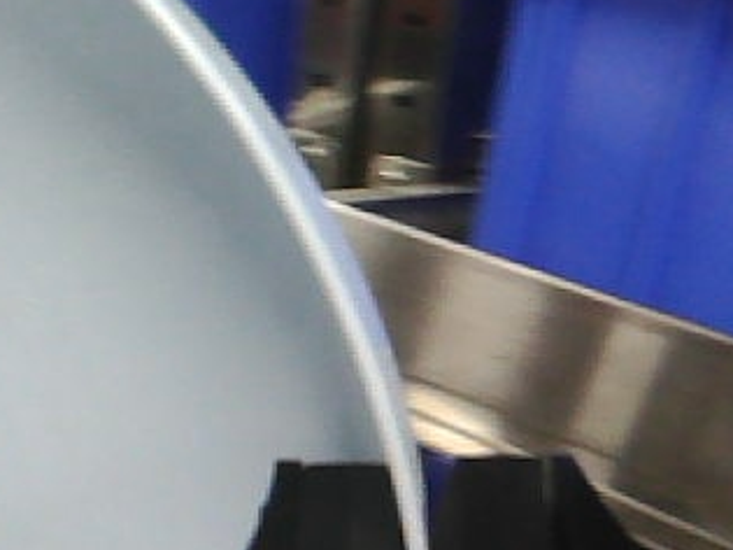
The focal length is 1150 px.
Seen from the camera, the point at 729,532 lies at a depth of 0.473 m.
Seen from the camera, the point at 638,434 lies at a depth of 0.502 m.
Seen from the camera, the point at 641,332 lies at a depth of 0.505 m.
Seen from the camera, the point at 94,236 lies at a depth of 0.145 m.
